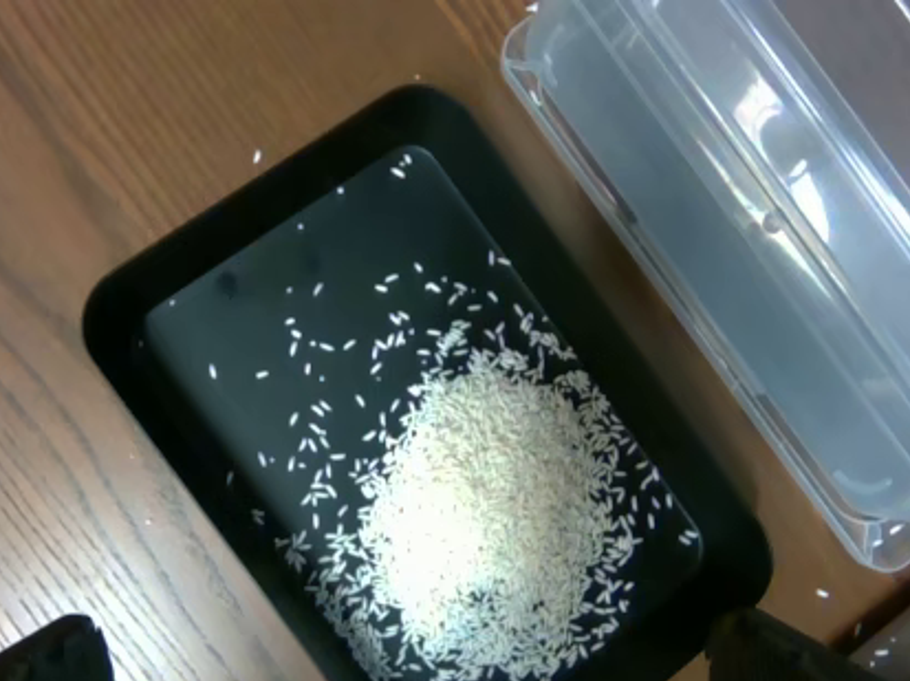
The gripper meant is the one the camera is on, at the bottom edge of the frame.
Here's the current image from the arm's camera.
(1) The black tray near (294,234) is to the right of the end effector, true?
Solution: No
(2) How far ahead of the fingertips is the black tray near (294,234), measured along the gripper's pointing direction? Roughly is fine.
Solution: Roughly 26 cm
